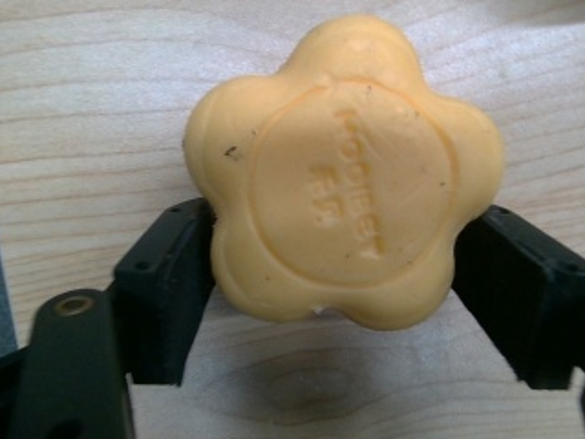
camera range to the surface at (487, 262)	80 millimeters
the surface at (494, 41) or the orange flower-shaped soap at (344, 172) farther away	The surface at (494, 41)
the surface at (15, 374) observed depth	61 millimeters
